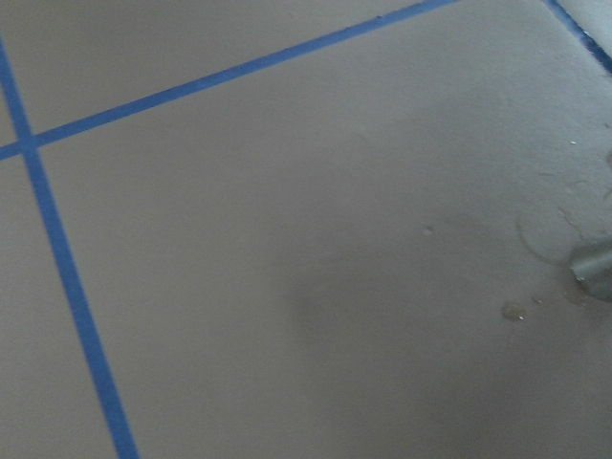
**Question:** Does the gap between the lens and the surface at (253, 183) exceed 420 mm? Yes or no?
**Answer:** no

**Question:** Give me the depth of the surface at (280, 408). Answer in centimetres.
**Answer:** The surface at (280, 408) lies at roughly 24 cm from the camera.

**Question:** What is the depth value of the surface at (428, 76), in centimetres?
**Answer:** From where the picture was taken, the surface at (428, 76) is about 32 cm away.

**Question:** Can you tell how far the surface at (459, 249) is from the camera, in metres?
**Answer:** The surface at (459, 249) has a depth from the camera of 0.27 m.

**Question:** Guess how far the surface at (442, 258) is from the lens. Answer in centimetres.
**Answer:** The surface at (442, 258) has a depth from the camera of 27 cm.

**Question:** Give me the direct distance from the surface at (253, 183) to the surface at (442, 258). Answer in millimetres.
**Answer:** In the real scene, the surface at (253, 183) and the surface at (442, 258) are separated by 127 mm, point to point.

